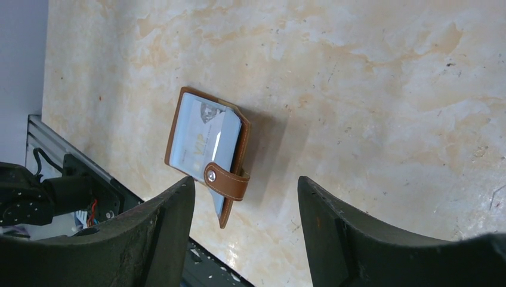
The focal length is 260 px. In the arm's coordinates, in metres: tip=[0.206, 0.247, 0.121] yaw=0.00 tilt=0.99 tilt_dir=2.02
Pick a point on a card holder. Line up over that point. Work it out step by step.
Card holder: at (227, 182)
Spot straight below the gripper: (312, 165)
Error right in the picture ≈ -0.045 m
Error up in the picture ≈ -0.011 m
Picture right, in the arm's axes = (cos(yaw), sin(yaw)) = (cos(0.00), sin(0.00)) = (1.000, 0.000)
Picture up, in the arm's axes = (-sin(yaw), cos(yaw)) = (0.000, 1.000)
Move = error right × picture right + error up × picture up = -0.045 × (1.000, 0.000) + (-0.011) × (0.000, 1.000) = (-0.045, -0.011) m
Goal = tip + move = (0.206, 0.247) + (-0.045, -0.011) = (0.161, 0.236) m
Length of the move = √((-0.045)² + (-0.011)²) = 0.046 m
Lined up before the move (within 0.02 m)? 0.046 ≥ 0.02, so no
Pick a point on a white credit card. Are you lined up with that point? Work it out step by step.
White credit card: at (207, 127)
Spot straight below the gripper: (312, 165)
Error right in the picture ≈ -0.119 m
Error up in the picture ≈ 0.038 m
Picture right, in the arm's axes = (cos(yaw), sin(yaw)) = (cos(0.00), sin(0.00)) = (1.000, 0.000)
Picture up, in the arm's axes = (-sin(yaw), cos(yaw)) = (0.000, 1.000)
Move = error right × picture right + error up × picture up = -0.119 × (1.000, 0.000) + 0.038 × (0.000, 1.000) = (-0.119, 0.038) m
Goal = tip + move = (0.206, 0.247) + (-0.119, 0.038) = (0.087, 0.285) m
Length of the move = √((-0.119)² + 0.038²) = 0.125 m
Lined up (within 0.02 m)? 0.125 ≥ 0.02, so no
